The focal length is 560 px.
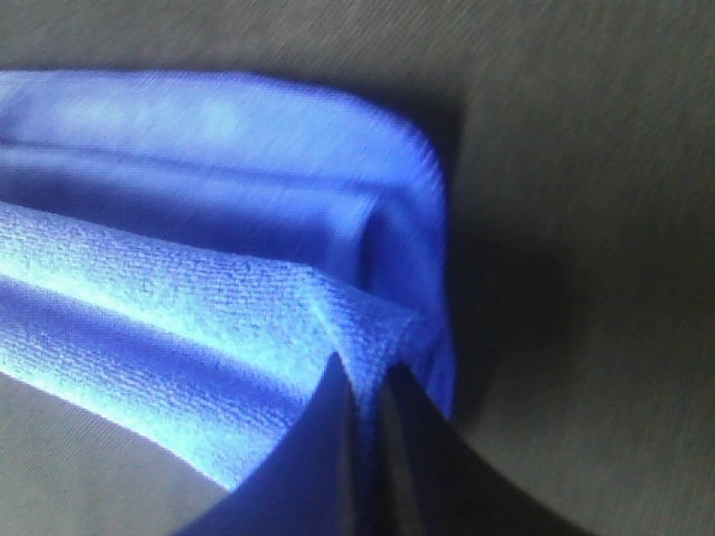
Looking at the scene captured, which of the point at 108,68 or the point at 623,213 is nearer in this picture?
the point at 623,213

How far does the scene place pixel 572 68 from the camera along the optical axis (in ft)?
0.428

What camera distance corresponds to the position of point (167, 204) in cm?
17.7

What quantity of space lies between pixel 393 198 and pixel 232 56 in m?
0.072

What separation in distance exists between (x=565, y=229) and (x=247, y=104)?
0.098 meters

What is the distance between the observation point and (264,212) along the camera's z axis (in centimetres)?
16.2

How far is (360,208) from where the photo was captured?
0.149 meters

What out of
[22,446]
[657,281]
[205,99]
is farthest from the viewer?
[22,446]

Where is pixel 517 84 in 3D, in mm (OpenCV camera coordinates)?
(39, -40, 137)

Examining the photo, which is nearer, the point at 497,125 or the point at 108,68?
the point at 497,125

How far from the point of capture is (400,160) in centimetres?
14.9

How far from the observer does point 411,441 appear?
82 millimetres

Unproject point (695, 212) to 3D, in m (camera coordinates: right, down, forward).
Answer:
(0.074, -0.008, 0.123)

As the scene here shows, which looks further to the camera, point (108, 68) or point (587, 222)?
point (108, 68)

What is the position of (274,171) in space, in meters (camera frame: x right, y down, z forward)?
(-0.024, -0.023, 0.163)

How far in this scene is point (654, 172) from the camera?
0.126 metres

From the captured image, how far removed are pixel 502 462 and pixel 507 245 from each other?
6.0 centimetres

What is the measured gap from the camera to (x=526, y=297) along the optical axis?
143mm

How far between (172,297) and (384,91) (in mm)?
80

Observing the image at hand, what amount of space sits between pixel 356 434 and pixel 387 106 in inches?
3.63

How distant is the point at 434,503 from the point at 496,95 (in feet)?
0.339

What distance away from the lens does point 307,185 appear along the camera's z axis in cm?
15.8

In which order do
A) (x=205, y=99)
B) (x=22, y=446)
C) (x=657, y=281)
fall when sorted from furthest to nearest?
(x=22, y=446), (x=205, y=99), (x=657, y=281)
